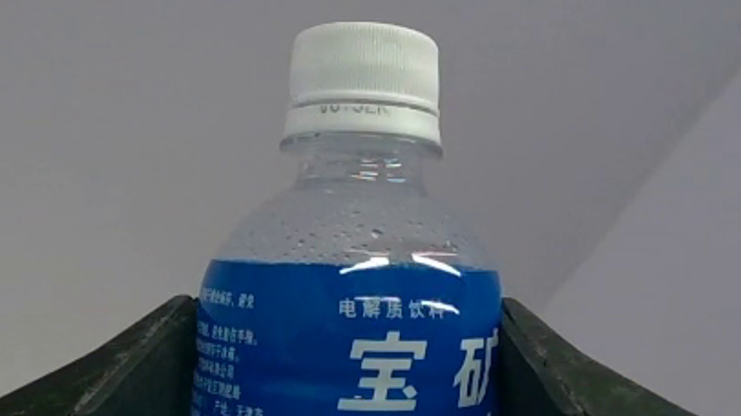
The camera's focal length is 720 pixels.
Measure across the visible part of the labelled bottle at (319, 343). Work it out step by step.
Actual size ≈ 5.2 cm
Edges: (198, 343), (497, 343)
Size in the image = 497 - 198 = 299 px
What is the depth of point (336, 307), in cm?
11.2
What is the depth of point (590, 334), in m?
0.601
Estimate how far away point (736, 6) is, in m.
0.515
